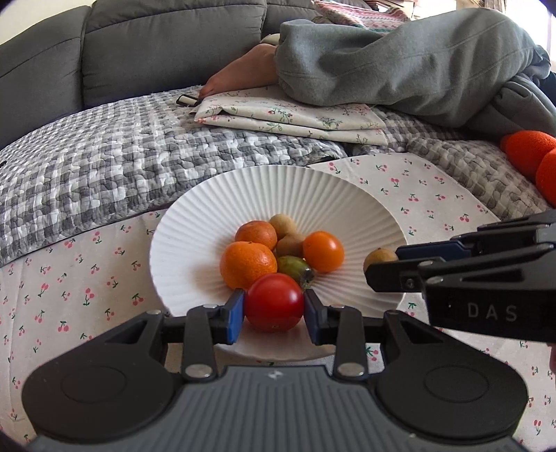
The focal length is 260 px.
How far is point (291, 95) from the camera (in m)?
0.441
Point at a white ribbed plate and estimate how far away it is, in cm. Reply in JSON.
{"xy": [194, 223], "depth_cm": 23.4}
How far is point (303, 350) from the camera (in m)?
0.139
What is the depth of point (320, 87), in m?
0.404
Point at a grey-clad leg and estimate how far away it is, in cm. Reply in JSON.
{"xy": [399, 63], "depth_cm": 35.5}
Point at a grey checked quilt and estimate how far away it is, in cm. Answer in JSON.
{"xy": [104, 167], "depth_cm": 27.4}
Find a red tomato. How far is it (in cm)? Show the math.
Position in the image: (274, 301)
Edge pixels: (274, 273), (274, 332)
Apparent size = 332 - 273 = 59 px
Actual size ≈ 3.4 cm
Distance from the camera = focal length · actual size / apparent size = 260 · 3.4 / 59 = 15.0 cm
